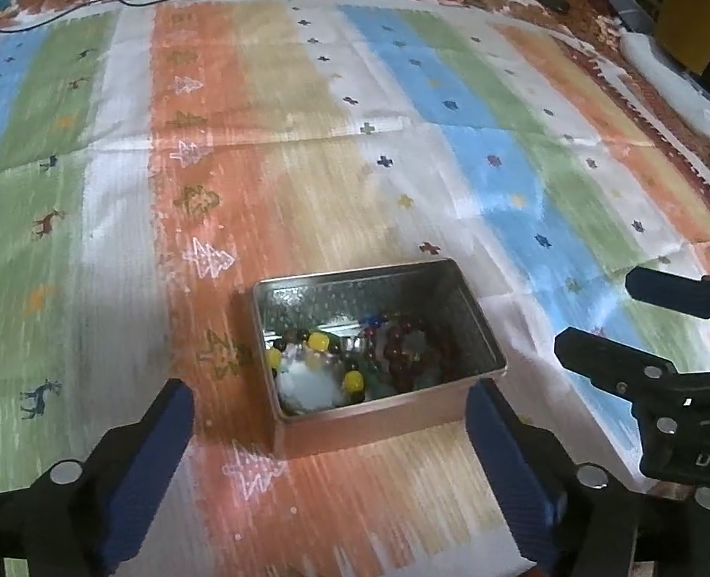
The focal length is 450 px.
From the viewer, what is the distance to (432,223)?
0.408 meters

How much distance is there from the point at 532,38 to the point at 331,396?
897 millimetres

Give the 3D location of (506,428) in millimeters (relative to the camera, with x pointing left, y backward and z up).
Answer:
(-34, -93, -31)

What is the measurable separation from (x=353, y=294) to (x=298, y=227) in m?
0.107

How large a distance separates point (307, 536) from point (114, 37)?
2.141ft

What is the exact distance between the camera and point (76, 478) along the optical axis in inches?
2.69

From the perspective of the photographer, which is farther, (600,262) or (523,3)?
(523,3)

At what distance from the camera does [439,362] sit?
0.315 metres

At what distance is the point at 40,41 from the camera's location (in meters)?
0.474

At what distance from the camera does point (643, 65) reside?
86.5cm

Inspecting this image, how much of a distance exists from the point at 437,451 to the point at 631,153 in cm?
62.3

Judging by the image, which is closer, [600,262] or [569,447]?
[569,447]

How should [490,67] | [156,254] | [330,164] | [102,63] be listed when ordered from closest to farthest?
[156,254]
[330,164]
[102,63]
[490,67]

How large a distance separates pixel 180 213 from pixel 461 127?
34.4cm

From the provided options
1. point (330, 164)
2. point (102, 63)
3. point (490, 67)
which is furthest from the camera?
point (490, 67)

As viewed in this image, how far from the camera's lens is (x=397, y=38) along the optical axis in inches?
24.98

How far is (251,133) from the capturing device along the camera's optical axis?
1.418 feet

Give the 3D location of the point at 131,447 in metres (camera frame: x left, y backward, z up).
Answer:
(0.047, -0.082, -0.035)

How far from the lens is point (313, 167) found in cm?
41.9

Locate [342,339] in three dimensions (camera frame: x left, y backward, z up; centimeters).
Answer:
(0.9, -30.8, -3.5)

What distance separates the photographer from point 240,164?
1.322ft

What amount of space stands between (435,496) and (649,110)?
0.946m

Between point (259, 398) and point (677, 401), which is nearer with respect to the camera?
point (677, 401)
